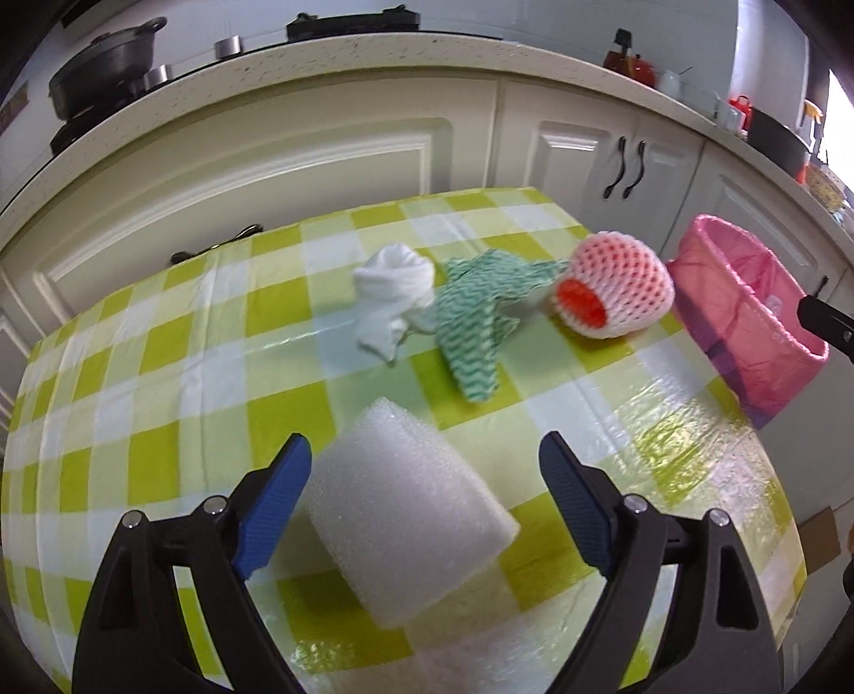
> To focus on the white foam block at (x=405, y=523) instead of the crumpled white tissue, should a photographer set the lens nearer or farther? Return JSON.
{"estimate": "nearer"}
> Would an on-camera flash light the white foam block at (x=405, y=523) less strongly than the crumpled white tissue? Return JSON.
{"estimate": "no"}
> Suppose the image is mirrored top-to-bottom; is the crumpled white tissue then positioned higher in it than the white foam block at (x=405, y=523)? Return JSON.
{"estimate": "no"}
